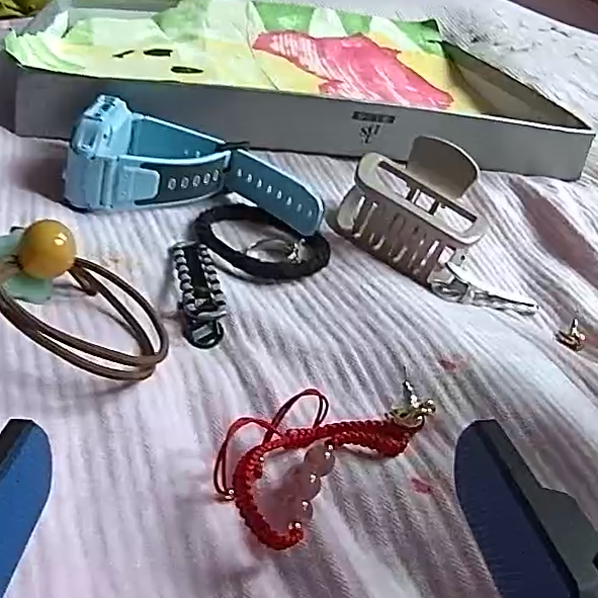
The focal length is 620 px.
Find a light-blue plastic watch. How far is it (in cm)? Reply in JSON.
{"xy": [129, 159], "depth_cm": 23.7}
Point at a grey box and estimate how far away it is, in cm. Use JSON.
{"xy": [522, 136], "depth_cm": 33.2}
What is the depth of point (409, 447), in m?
0.164
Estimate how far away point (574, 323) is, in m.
0.237
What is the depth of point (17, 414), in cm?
14.0
